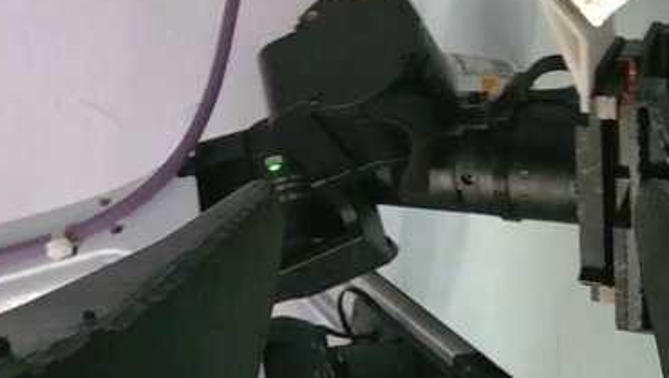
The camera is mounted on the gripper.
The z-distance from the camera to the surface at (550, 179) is 12 inches.
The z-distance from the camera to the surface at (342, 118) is 12 inches.
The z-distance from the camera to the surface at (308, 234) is 14 inches.
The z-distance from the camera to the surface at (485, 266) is 22 inches.
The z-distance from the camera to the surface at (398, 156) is 12 inches.
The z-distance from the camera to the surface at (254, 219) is 5 inches.
